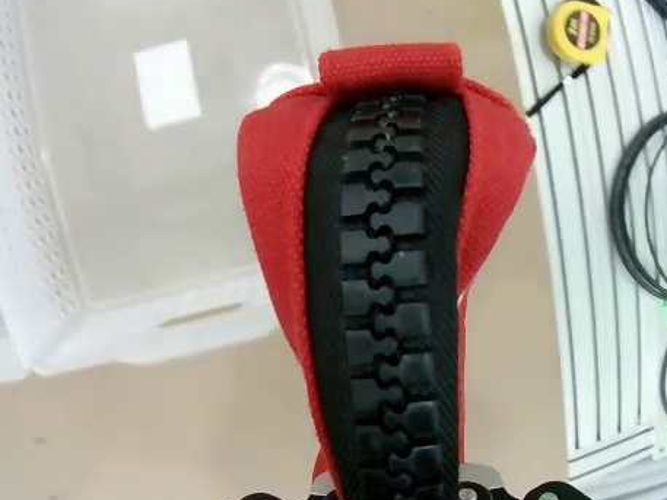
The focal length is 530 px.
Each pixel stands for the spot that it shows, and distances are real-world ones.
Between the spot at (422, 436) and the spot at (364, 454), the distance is 1 cm.
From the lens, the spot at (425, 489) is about 8 cm away.
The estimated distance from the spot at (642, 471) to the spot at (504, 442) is 150 cm.
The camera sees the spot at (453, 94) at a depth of 10 cm.
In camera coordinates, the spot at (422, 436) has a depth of 8 cm.
